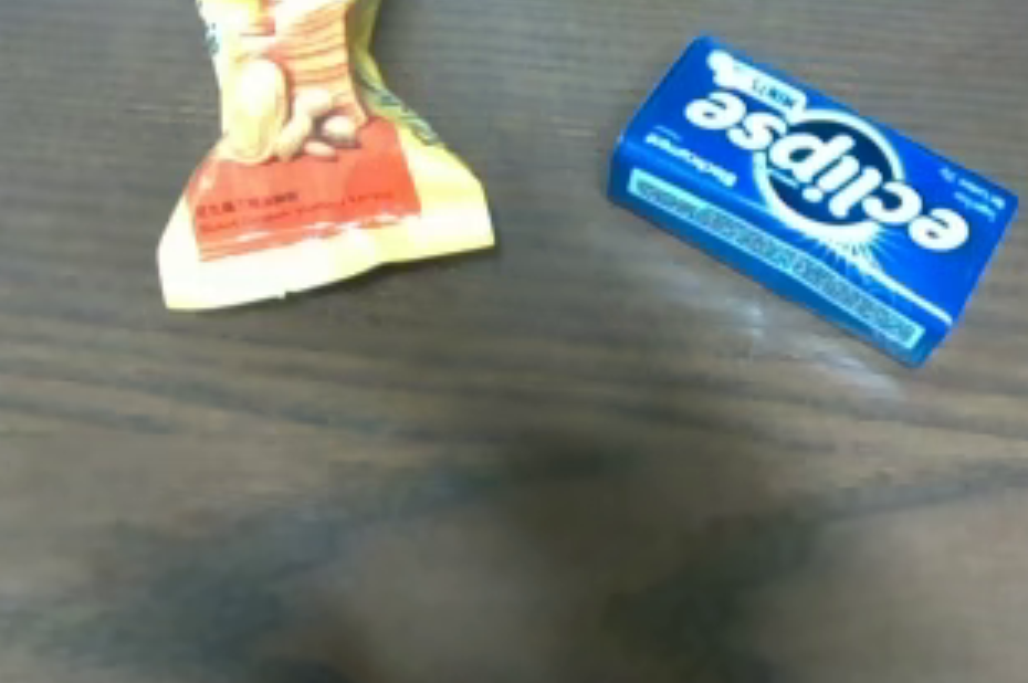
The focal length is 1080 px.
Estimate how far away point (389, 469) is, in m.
0.213
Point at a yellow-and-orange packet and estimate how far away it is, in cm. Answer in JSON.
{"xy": [329, 193], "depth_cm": 21.0}
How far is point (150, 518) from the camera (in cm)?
20.7
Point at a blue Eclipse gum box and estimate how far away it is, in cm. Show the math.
Position in the image: (780, 180)
Edge pixels: (643, 104), (977, 287)
Span in pixels = √((977 - 643)² + (287 - 104)²) = 381 px
True span ≈ 7.6 cm
Distance = focal length × true span / span in pixels = 1080 × 7.6 / 381 = 21.5 cm
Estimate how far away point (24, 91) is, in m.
0.244
